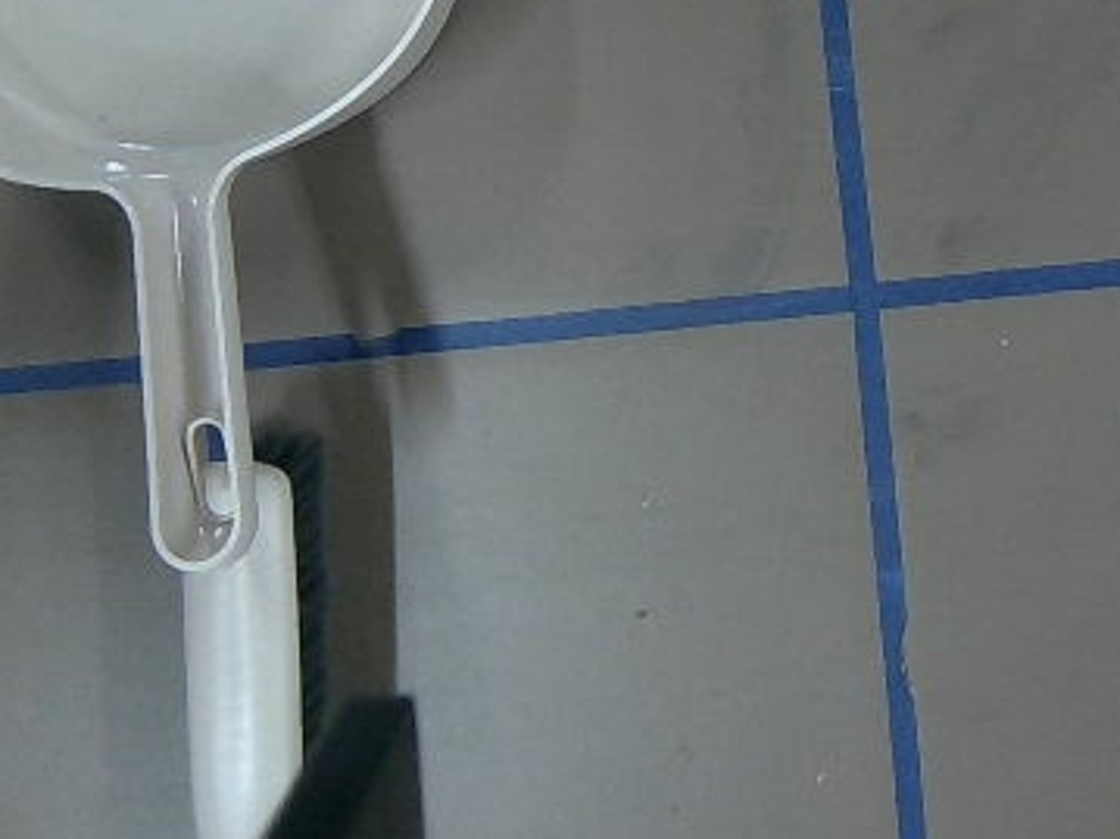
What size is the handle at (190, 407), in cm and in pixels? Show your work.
Actual span: about 12.6 cm
Edge pixels: (169, 177), (206, 569)
Span in pixels = sqrt((206 - 169)^2 + (569 - 177)^2) = 394 px
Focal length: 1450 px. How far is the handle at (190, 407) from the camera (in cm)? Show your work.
Distance from the camera = focal length * actual span / span in pixels = 1450 * 12.6 / 394 = 46.4 cm
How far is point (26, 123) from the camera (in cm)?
51.9
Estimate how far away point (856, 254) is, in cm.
53.2
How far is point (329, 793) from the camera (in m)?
0.125
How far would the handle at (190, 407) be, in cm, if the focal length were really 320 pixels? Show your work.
Distance from the camera = focal length * actual span / span in pixels = 320 * 12.6 / 394 = 10.2 cm
